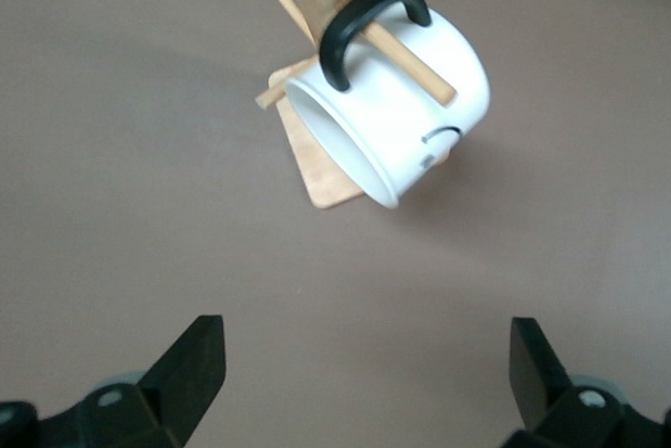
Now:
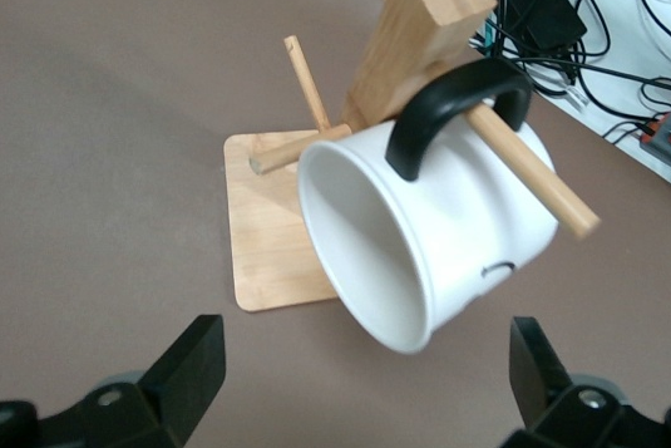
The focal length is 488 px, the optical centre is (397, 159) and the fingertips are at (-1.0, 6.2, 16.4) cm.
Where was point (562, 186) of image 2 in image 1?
[428, 72]
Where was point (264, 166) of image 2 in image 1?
[265, 103]
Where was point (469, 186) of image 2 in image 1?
[393, 81]
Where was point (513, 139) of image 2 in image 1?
[393, 44]
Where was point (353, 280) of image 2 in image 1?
[360, 170]
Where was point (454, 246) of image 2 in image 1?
[391, 128]
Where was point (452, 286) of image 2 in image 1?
[401, 158]
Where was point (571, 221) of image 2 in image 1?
[435, 98]
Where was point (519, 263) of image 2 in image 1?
[464, 124]
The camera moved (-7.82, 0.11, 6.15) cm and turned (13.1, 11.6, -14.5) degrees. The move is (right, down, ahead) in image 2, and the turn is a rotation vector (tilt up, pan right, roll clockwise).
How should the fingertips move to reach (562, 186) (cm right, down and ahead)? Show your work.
Same point in image 1: (428, 72)
Lens distortion: small
With the camera's turn undone = (428, 72) rotated by (-13.1, -11.6, 14.5) degrees = (336, 181)
Disparity in x = 336 - 562 = -226 px
Pixels from centre = 336 - 397 = -61 px
Depth = (focal length * move right - pixels from centre * move ahead) / disparity = (488 * (-7.82) - (-61) * 6.15) / (-226) = (-3816.16 - (-375.15)) / (-226) = -3441.01 / (-226) = 15.2 cm
Right of the camera = (x - centre x) * depth / focal length = (562 - 397) * 15.2 / 488 = 5.1 cm
Down from the camera = (y - centre y) * depth / focal length = (186 - 159) * 15.2 / 488 = 0.8 cm
Offset = (right, down, depth) - fingertips = (5.1, 0.8, 15.2) - (-1.0, 6.2, 16.4) = (6.1, -5.4, -1.2) cm
Would closing now pinch that exact spot? no
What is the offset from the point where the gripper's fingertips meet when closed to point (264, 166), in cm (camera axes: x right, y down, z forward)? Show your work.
Same point in image 1: (265, 103)
Lens distortion: small
With the camera's turn undone = (265, 103) rotated by (-13.1, -11.6, 14.5) degrees = (159, 168)
Disparity in x = 159 - 264 = -105 px
Pixels from centre = 159 - 397 = -238 px
Depth = (focal length * move right - pixels from centre * move ahead) / disparity = (488 * (-7.82) - (-238) * 6.15) / (-105) = (-3816.16 - (-1463.7)) / (-105) = -2352.46 / (-105) = 22.4 cm
Right of the camera = (x - centre x) * depth / focal length = (264 - 397) * 22.4 / 488 = -6.1 cm
Down from the camera = (y - centre y) * depth / focal length = (166 - 159) * 22.4 / 488 = 0.3 cm
Offset = (right, down, depth) - fingertips = (-6.1, 0.3, 22.4) - (-1.0, 6.2, 16.4) = (-5.1, -5.9, 6.0) cm
Would closing now pinch that exact spot? no
